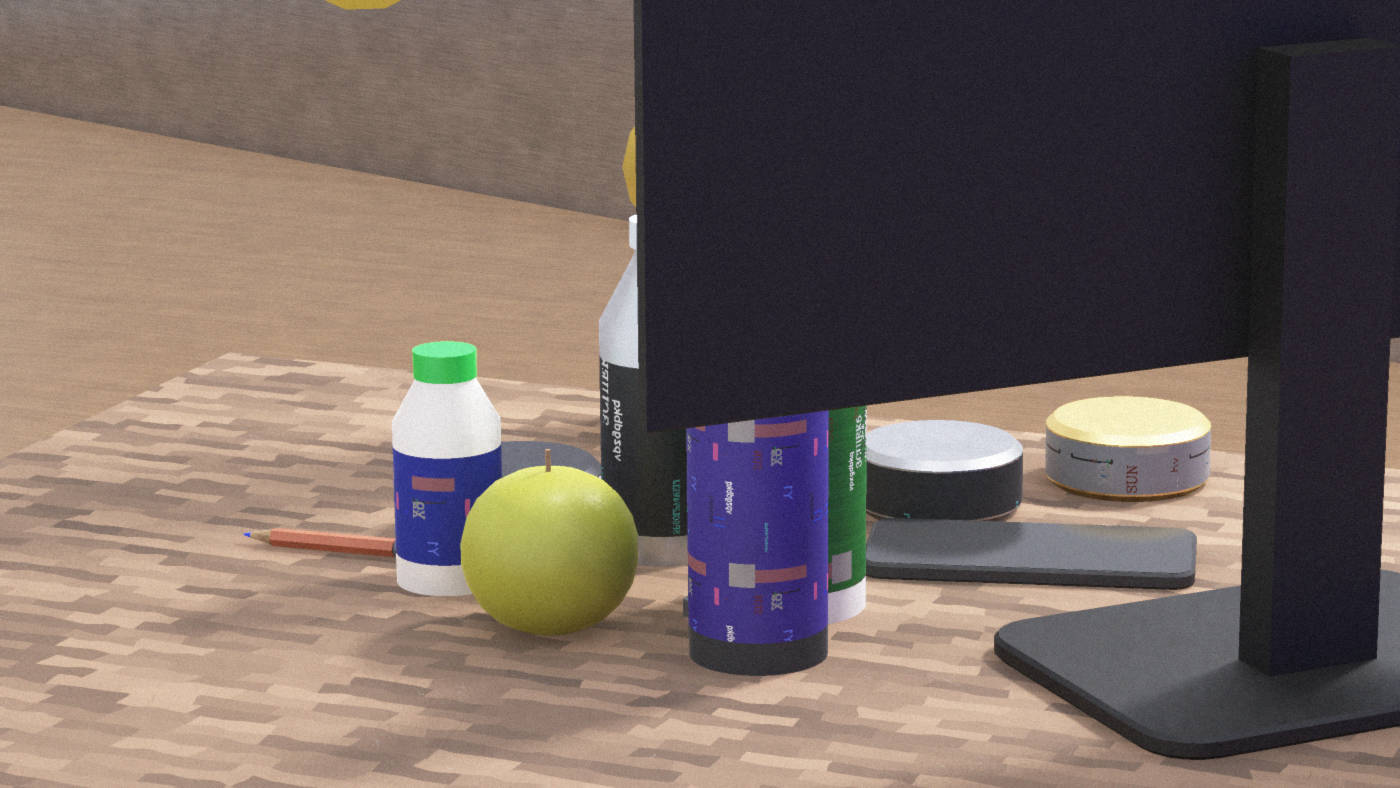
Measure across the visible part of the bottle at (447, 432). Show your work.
Actual size ≈ 11.9 cm
Edges: (447, 342), (447, 595)
Size in the image = 595 − 342 = 253 px
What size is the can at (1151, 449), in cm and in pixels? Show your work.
Actual size ≈ 8.4 cm
Edges: (1046, 449), (1210, 449)
Size in the image = 1210 − 1046 = 164 px
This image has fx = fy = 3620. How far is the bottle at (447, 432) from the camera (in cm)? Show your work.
Distance from the camera = focal length × actual size ÷ size in the image = 3620 × 11.9 ÷ 253 = 170.3 cm
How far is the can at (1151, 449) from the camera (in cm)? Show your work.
Distance from the camera = focal length × actual size ÷ size in the image = 3620 × 8.4 ÷ 164 = 185.4 cm
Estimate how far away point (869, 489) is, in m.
1.816
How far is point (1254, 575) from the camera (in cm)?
156.1
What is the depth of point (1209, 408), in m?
4.425
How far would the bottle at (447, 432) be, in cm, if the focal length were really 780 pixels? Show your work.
Distance from the camera = focal length × actual size ÷ size in the image = 780 × 11.9 ÷ 253 = 36.7 cm
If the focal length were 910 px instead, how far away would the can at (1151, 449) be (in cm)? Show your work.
Distance from the camera = focal length × actual size ÷ size in the image = 910 × 8.4 ÷ 164 = 46.6 cm
